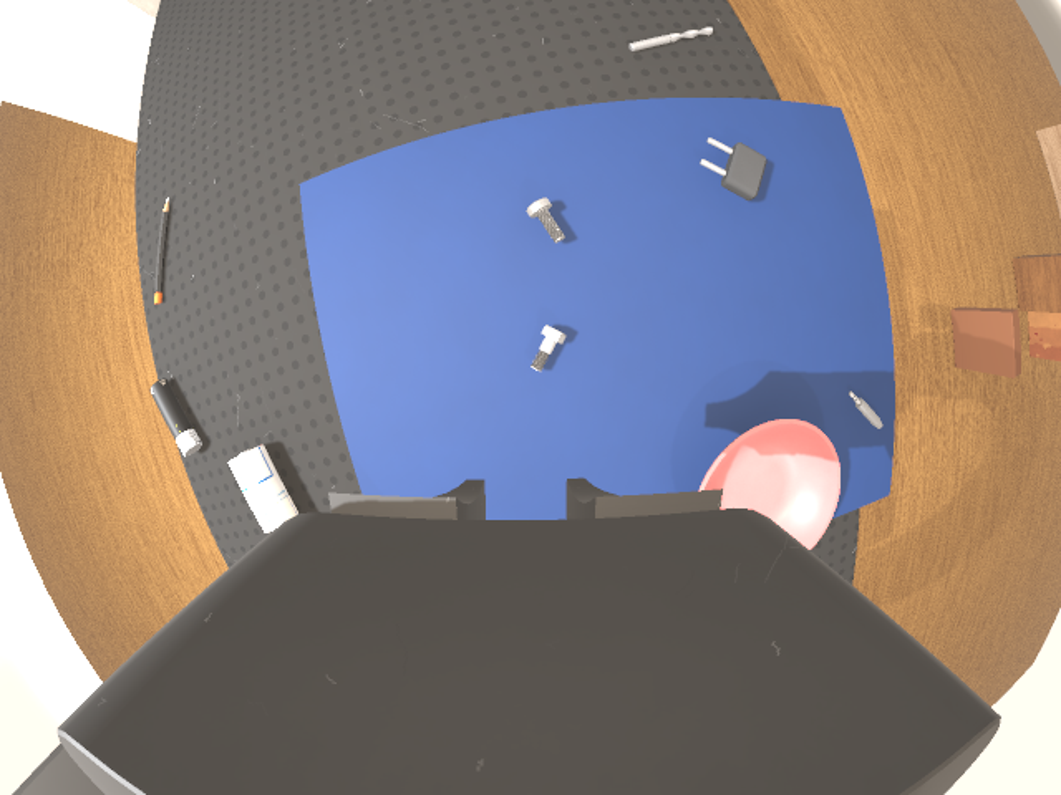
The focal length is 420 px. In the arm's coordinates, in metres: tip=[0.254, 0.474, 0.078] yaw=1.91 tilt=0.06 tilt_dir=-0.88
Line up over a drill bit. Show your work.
Drill bit: pixel (667, 38)
Spot straight below the gripper: (536, 414)
Error right in the image ≈ 0.098 m
Error up in the image ≈ 0.276 m
Image right, in the arm's axes = (cos(yaw), sin(yaw)) = (cos(1.91), sin(1.91)) = (-0.333, 0.943)
Image up, in the arm's axes = (-sin(yaw), cos(yaw)) = (-0.943, -0.333)
Move = error right × image right + error up × image up = 0.098 × (-0.333, 0.943) + 0.276 × (-0.943, -0.333) = (-0.293, 0.001) m
Goal = tip + move = (0.254, 0.474) + (-0.293, 0.001) = (-0.039, 0.475) m
Length of the move = √((-0.293)² + 0.001²) = 0.293 m
Already lined up (within 0.02 m)? 0.293 ≥ 0.02, so no
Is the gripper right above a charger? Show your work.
Charger: pixel (740, 169)
Spot straight below the gripper: (536, 414)
Error right in the image ≈ 0.135 m
Error up in the image ≈ 0.163 m
Image right, in the arm's axes = (cos(yaw), sin(yaw)) = (cos(1.91), sin(1.91)) = (-0.333, 0.943)
Image up, in the arm's axes = (-sin(yaw), cos(yaw)) = (-0.943, -0.333)
Move = error right × image right + error up × image up = 0.135 × (-0.333, 0.943) + 0.163 × (-0.943, -0.333) = (-0.199, 0.073) m
Goal = tip + move = (0.254, 0.474) + (-0.199, 0.073) = (0.055, 0.547) m
Length of the move = √((-0.199)² + 0.073²) = 0.212 m
Lined up (within 0.02 m)? 0.212 ≥ 0.02, so no
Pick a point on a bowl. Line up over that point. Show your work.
Bowl: pixel (781, 476)
Spot straight below the gripper: (536, 414)
Error right in the image ≈ 0.179 m
Error up in the image ≈ -0.047 m
Image right, in the arm's axes = (cos(yaw), sin(yaw)) = (cos(1.91), sin(1.91)) = (-0.333, 0.943)
Image up, in the arm's axes = (-sin(yaw), cos(yaw)) = (-0.943, -0.333)
Move = error right × image right + error up × image up = 0.179 × (-0.333, 0.943) + (-0.047) × (-0.943, -0.333) = (-0.015, 0.184) m
Goal = tip + move = (0.254, 0.474) + (-0.015, 0.184) = (0.239, 0.658) m
Length of the move = √((-0.015)² + 0.184²) = 0.185 m
Already lined up (within 0.02 m)? 0.185 ≥ 0.02, so no
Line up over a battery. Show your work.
Battery: pixel (262, 487)
Spot straight below the gripper: (536, 414)
Error right in the image ≈ -0.200 m
Error up in the image ≈ -0.050 m
Image right, in the arm's axes = (cos(yaw), sin(yaw)) = (cos(1.91), sin(1.91)) = (-0.333, 0.943)
Image up, in the arm's axes = (-sin(yaw), cos(yaw)) = (-0.943, -0.333)
Move = error right × image right + error up × image up = -0.200 × (-0.333, 0.943) + (-0.050) × (-0.943, -0.333) = (0.114, -0.172) m
Goal = tip + move = (0.254, 0.474) + (0.114, -0.172) = (0.368, 0.302) m
Length of the move = √(0.114² + (-0.172)²) = 0.206 m
Already lined up (within 0.02 m)? 0.206 ≥ 0.02, so no
